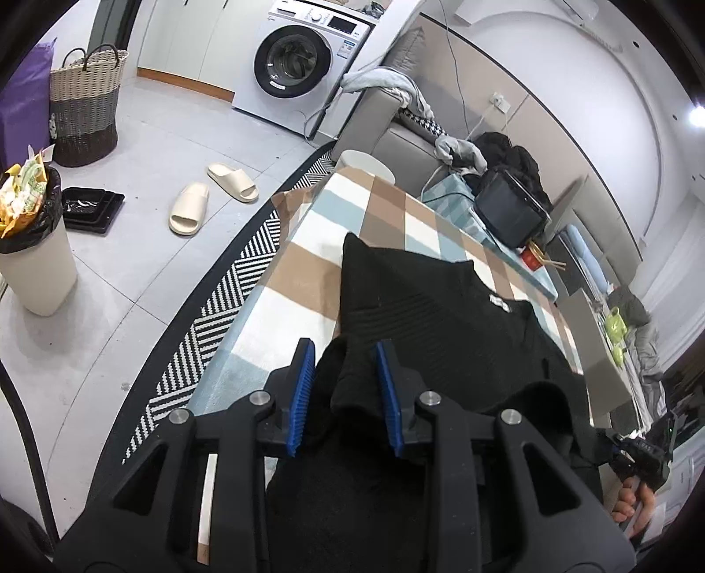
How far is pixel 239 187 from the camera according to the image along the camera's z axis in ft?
3.501

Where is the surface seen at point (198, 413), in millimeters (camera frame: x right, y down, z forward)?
(-101, 94, 151)

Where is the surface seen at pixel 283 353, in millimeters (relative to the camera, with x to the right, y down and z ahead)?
(-49, 61, 211)

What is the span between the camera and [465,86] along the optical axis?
183.9cm

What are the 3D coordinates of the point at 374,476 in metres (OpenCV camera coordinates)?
(0.022, 0.141, 0.155)

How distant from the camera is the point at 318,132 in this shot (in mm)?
1770

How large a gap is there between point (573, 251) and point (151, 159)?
3.454m

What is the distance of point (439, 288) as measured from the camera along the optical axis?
33.8 centimetres

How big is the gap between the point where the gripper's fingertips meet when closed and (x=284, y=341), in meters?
0.103

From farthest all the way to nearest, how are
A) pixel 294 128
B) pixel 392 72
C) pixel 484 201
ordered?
pixel 294 128 > pixel 392 72 > pixel 484 201

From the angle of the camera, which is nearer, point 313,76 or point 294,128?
point 313,76

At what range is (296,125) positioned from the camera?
170.1 cm

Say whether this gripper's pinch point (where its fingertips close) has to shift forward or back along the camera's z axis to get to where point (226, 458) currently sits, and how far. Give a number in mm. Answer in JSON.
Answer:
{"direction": "back", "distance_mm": 81}

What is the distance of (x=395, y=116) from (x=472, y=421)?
5.489 feet

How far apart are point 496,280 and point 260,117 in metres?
1.984

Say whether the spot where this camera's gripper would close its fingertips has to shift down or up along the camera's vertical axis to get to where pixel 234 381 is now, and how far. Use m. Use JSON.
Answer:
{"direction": "down", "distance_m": 0.041}

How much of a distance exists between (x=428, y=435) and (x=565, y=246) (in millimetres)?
3064

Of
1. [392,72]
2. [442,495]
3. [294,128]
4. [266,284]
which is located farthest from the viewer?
[294,128]

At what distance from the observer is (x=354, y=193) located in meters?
0.427

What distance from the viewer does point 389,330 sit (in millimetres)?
253

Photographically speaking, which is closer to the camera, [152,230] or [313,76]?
[152,230]

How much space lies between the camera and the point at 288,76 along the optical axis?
1470mm

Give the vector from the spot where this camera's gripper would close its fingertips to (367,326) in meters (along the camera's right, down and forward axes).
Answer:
(0.021, 0.009, 0.113)

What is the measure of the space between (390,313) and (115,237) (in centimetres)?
96.3

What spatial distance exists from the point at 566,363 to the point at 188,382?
0.879 meters

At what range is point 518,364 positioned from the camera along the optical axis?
331 millimetres
